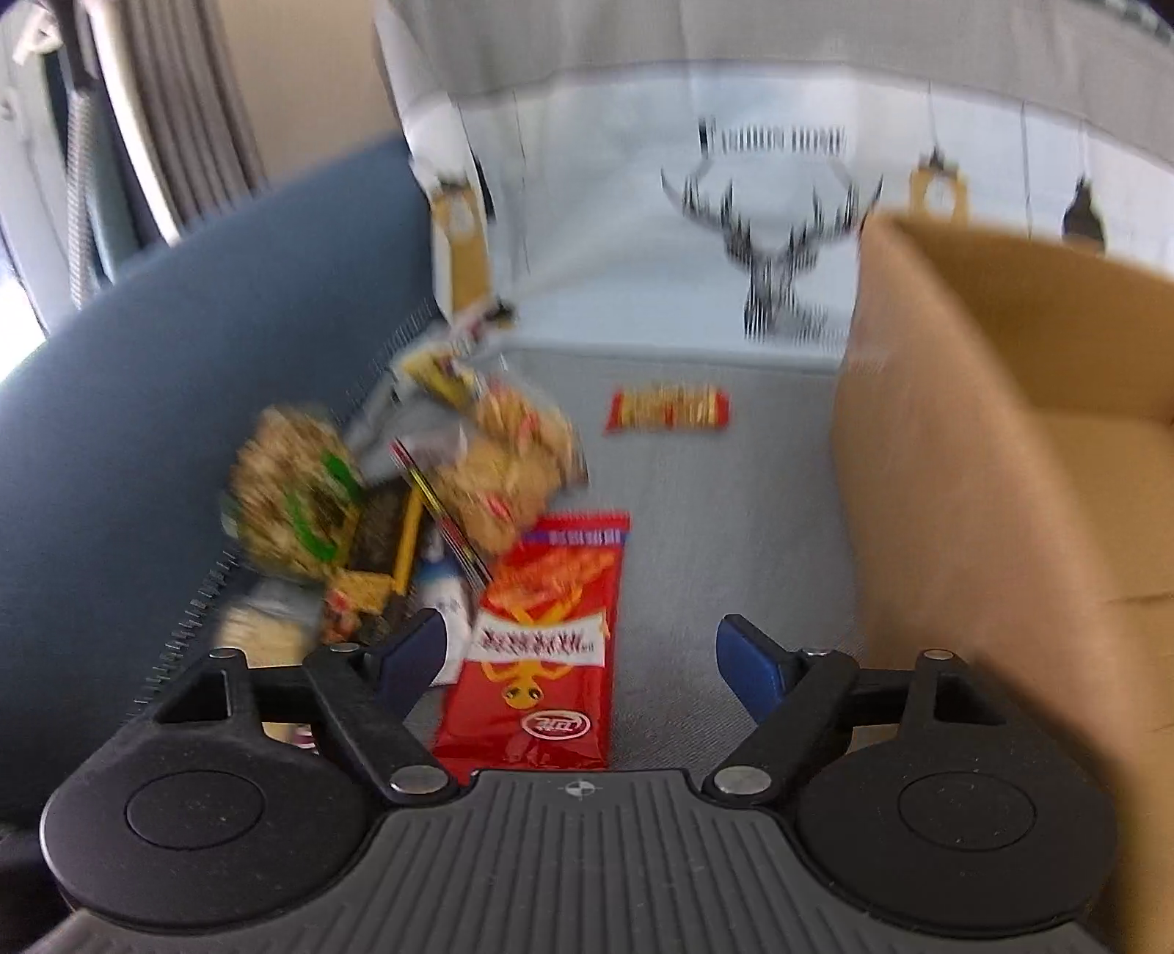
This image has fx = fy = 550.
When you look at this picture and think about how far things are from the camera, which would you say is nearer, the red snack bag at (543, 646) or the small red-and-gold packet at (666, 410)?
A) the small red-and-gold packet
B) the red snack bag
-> B)
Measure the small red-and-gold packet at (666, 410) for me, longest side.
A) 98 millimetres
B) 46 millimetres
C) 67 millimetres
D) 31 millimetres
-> C)
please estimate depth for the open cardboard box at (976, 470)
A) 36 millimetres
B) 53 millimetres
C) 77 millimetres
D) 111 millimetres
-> D)
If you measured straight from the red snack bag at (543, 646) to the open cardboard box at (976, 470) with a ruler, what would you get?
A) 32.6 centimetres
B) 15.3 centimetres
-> B)
